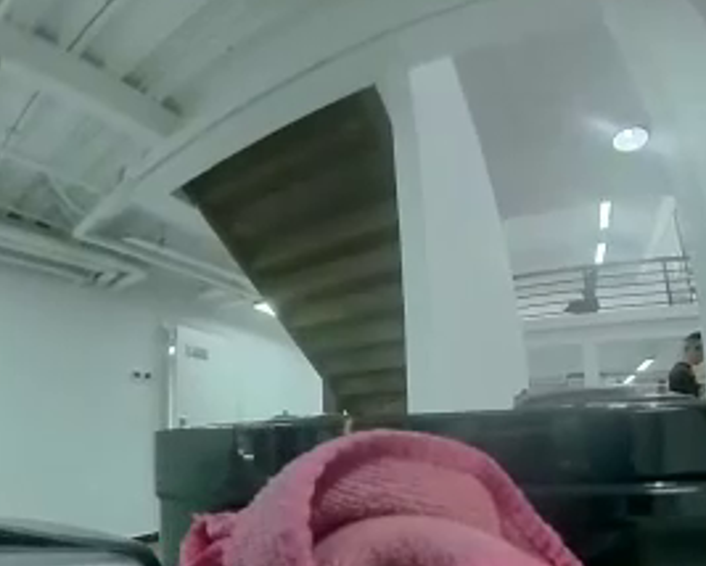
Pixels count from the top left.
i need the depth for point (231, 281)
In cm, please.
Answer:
About 346.0 cm from the camera.
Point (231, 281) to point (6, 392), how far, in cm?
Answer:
Close to 197.4 cm.
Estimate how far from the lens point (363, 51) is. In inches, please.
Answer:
Roughly 61.9 in.
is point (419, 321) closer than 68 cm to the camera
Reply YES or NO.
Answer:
NO
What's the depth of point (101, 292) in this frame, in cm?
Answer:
Its depth is about 303.5 cm.
